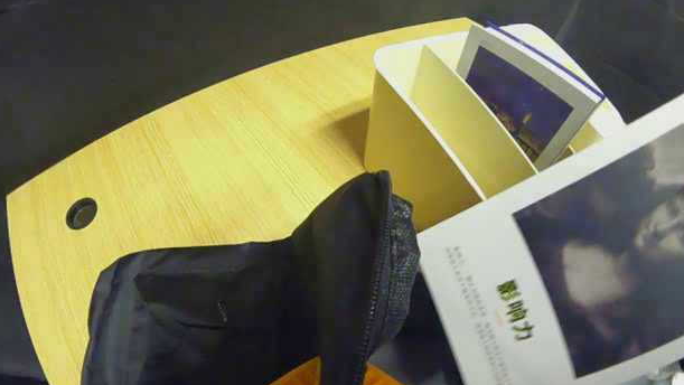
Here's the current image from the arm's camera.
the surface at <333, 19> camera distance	58.1 cm
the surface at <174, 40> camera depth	42.7 cm
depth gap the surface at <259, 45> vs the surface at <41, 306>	20.7 cm
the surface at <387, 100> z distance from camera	36.7 cm
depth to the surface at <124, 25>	35.0 cm
